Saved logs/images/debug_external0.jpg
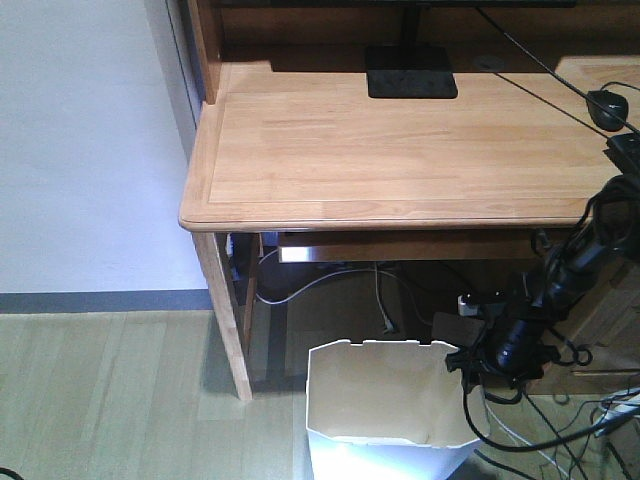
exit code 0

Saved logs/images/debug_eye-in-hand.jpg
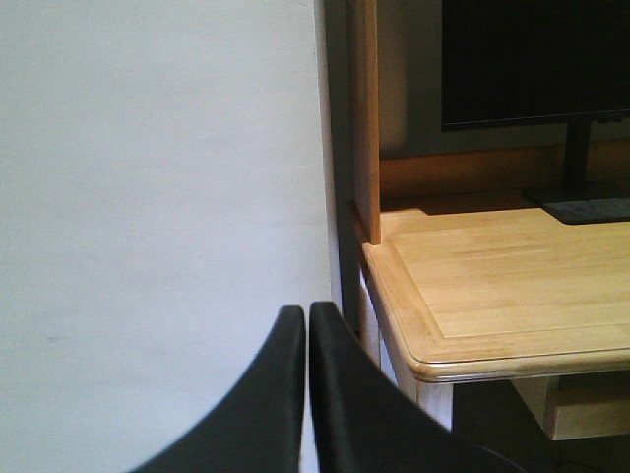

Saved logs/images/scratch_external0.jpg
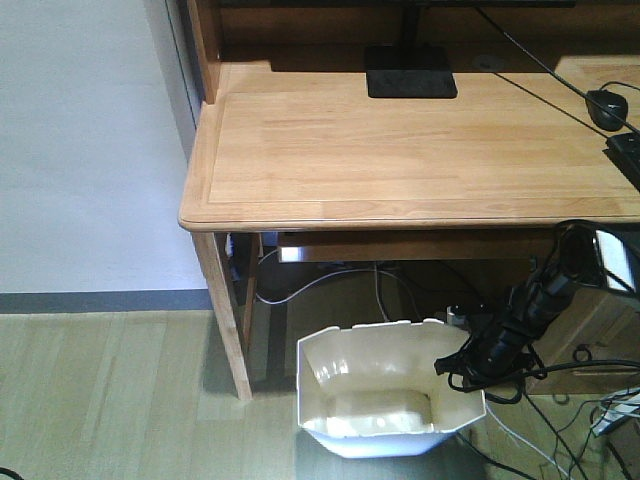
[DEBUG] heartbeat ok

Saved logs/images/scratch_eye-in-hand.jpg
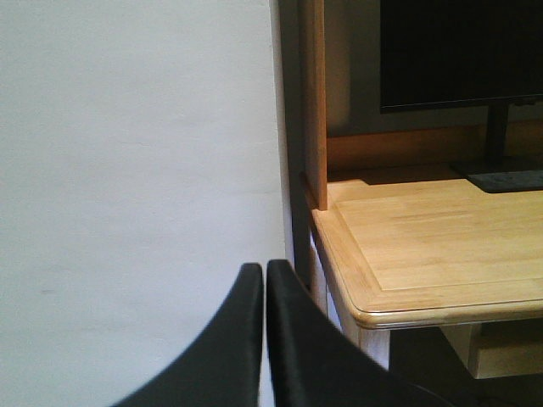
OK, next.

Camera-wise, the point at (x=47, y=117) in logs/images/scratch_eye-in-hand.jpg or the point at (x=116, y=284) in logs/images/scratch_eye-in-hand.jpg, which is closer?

point at (x=47, y=117) in logs/images/scratch_eye-in-hand.jpg

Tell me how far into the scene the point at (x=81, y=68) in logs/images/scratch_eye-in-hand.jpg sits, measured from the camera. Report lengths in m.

0.675

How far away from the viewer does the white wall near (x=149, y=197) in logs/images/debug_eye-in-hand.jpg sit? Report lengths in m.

0.735

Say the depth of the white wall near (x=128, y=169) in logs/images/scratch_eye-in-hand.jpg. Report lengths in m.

0.734

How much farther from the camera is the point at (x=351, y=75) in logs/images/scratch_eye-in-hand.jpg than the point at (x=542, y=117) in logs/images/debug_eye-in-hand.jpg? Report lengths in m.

0.161

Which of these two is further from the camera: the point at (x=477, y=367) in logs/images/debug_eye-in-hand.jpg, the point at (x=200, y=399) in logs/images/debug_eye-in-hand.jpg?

point at (x=200, y=399) in logs/images/debug_eye-in-hand.jpg

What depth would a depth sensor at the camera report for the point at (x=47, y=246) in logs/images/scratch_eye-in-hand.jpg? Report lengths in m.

0.776

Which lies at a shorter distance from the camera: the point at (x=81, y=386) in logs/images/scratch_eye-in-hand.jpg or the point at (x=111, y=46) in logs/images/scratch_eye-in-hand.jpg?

point at (x=111, y=46) in logs/images/scratch_eye-in-hand.jpg

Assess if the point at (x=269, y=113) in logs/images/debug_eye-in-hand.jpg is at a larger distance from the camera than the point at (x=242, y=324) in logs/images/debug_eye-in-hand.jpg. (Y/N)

N

